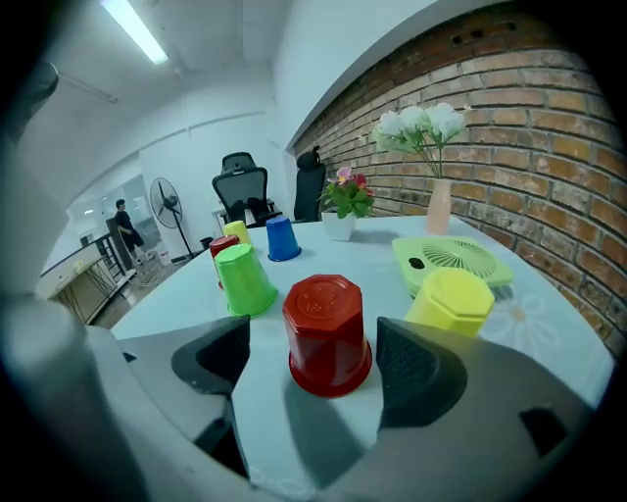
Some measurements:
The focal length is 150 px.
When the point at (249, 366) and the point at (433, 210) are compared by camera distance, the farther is the point at (433, 210).
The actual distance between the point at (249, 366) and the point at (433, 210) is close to 440 millimetres.
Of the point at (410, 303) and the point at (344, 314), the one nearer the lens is the point at (344, 314).
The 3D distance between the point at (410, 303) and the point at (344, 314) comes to 130 millimetres.
